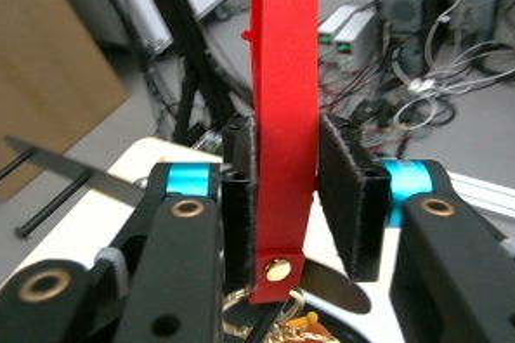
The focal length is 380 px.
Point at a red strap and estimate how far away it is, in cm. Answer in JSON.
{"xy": [283, 18], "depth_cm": 9.7}
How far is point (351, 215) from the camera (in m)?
0.080
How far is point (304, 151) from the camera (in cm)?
10.0
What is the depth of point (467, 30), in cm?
129.4
